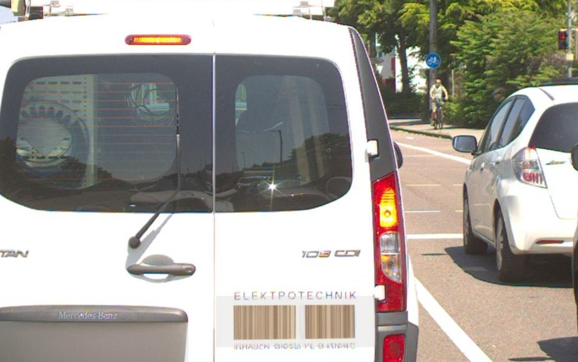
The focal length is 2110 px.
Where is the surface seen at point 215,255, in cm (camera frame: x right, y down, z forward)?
(-25, 25, 725)

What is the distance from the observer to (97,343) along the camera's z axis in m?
7.33

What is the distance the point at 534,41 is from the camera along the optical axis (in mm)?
71065

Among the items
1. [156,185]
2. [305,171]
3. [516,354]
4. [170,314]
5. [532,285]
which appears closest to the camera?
[170,314]

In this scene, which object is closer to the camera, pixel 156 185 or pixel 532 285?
pixel 156 185

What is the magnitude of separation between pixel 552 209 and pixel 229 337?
8739 mm

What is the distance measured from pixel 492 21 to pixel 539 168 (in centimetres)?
5969

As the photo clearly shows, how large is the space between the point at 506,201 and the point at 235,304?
31.0 ft

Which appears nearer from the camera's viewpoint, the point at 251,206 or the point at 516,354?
the point at 251,206

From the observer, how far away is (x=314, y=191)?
25.4ft

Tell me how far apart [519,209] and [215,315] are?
8957 millimetres

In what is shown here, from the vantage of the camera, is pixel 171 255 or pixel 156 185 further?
pixel 156 185

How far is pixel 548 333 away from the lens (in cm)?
1318

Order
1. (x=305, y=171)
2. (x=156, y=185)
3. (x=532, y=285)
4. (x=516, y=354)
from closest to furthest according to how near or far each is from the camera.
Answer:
(x=305, y=171) < (x=156, y=185) < (x=516, y=354) < (x=532, y=285)

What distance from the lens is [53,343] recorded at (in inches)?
291

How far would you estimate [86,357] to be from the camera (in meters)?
7.30

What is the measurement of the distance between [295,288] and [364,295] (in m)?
0.24

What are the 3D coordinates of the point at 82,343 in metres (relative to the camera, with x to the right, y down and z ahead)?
(-0.71, 0.56, 7.29)

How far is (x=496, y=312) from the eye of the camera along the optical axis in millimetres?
14292

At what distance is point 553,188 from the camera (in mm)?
15793

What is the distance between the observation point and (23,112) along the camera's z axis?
24.4 ft

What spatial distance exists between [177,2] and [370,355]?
4.68 ft

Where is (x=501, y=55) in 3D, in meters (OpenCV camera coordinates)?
(7.53, -4.41, 74.66)
